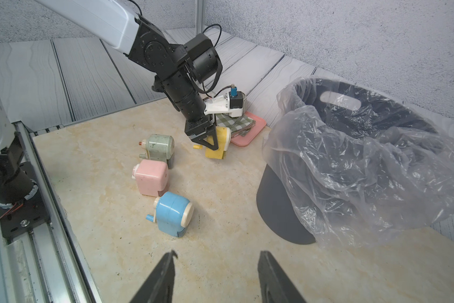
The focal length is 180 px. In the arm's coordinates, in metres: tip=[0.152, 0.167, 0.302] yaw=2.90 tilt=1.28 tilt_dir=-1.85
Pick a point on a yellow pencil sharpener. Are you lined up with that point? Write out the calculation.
Yellow pencil sharpener: pixel (220, 142)
Going straight down, the gripper lands: below the image
Error right in the image: about 0.023 m
Error up in the image: about 0.319 m
Image right, in the arm's axes = (cos(yaw), sin(yaw)) = (cos(2.90), sin(2.90)) = (-0.971, 0.239)
Image up, in the arm's axes = (-sin(yaw), cos(yaw)) = (-0.239, -0.971)
Move = error right * image right + error up * image up = 0.023 * (-0.971, 0.239) + 0.319 * (-0.239, -0.971) = (-0.099, -0.304) m
New position = tip + move = (0.152, 0.167) + (-0.099, -0.304) = (0.053, -0.137) m
Length of the move = sqrt((-0.099)^2 + (-0.304)^2) = 0.320 m
Lined up (within 0.02 m)? 0.320 >= 0.02, so no
